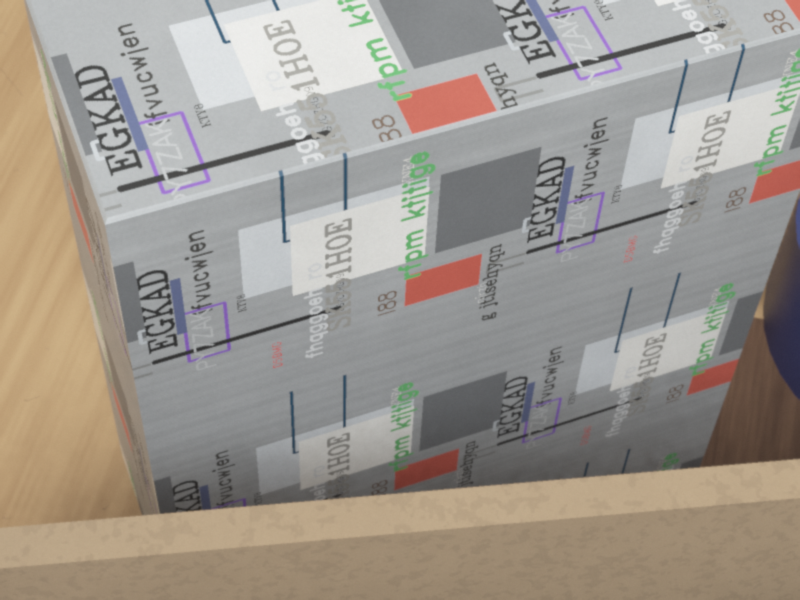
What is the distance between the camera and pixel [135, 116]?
0.328 meters.

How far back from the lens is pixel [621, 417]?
0.461 meters.

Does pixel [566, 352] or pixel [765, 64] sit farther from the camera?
Pixel [566, 352].

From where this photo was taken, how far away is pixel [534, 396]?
0.432 meters.

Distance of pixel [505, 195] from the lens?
0.354 meters.

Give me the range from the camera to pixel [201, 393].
0.372 meters.

